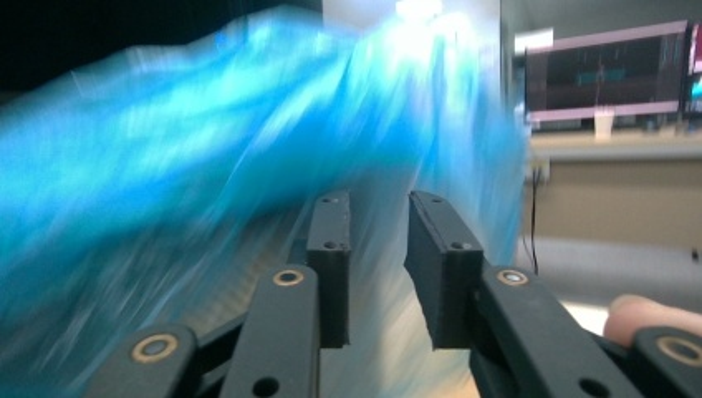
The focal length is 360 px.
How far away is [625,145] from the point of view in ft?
4.290

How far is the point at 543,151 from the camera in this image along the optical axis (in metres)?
1.433

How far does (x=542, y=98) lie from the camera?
175.4 centimetres

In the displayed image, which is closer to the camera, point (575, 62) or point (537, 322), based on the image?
point (537, 322)

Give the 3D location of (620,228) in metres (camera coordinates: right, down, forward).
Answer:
(1.041, 0.113, 1.377)

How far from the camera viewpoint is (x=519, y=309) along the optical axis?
0.062 meters

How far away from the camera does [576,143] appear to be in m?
1.425

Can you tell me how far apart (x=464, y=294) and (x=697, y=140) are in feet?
5.469

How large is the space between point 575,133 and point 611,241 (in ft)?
1.656

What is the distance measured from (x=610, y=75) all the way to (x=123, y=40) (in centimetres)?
200.3

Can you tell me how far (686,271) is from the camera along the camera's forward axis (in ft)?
5.770

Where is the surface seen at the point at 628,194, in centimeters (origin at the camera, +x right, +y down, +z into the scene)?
(104.5, -1.4, 134.0)

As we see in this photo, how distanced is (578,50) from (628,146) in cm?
61.7

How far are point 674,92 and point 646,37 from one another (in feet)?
0.881

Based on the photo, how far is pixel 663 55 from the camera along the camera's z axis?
1.555 m

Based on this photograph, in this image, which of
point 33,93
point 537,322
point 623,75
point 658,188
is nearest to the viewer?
point 537,322

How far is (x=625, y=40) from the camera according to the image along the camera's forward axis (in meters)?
1.594

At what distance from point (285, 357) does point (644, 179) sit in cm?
166.5

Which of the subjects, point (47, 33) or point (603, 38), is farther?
point (603, 38)

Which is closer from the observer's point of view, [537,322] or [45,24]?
[537,322]

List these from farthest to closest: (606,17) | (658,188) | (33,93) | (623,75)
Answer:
(606,17) > (623,75) > (658,188) > (33,93)

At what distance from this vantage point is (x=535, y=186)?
1.470 meters

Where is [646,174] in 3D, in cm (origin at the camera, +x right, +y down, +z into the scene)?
(108.2, -8.6, 130.2)
